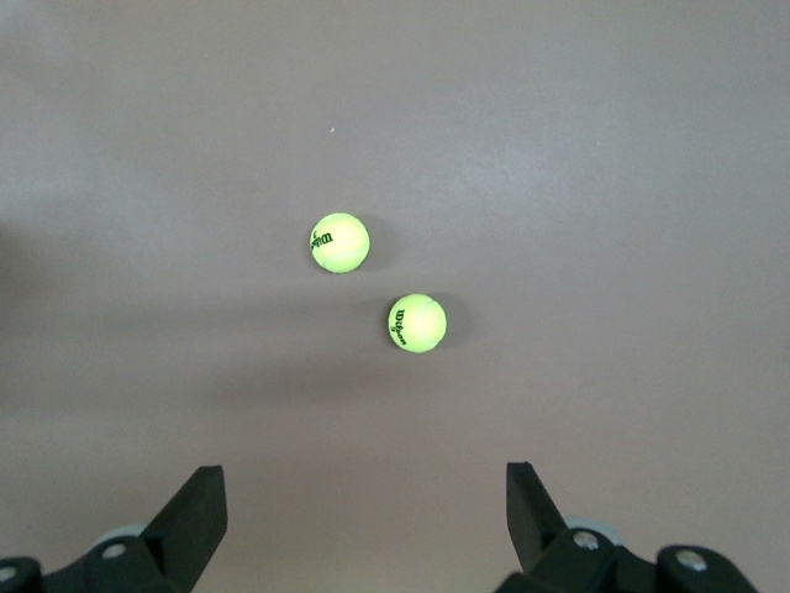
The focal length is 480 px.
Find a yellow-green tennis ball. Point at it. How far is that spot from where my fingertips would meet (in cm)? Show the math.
Where the fingertips would meet: at (366, 472), depth ≈ 16.4 cm
Yellow-green tennis ball: at (417, 321), depth ≈ 53.7 cm
Ahead = object depth - fingertip depth = 53.7 - 16.4 = 37.3 cm
Right of the fingertips ≈ 3.3 cm
Down from the fingertips ≈ -3.4 cm
Total distance = √(ahead² + right² + down²) = √(37.3² + 3.3² + (-3.4)²) = 37.6 cm
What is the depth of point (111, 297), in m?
0.61
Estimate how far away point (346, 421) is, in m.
0.62
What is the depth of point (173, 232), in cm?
59.3
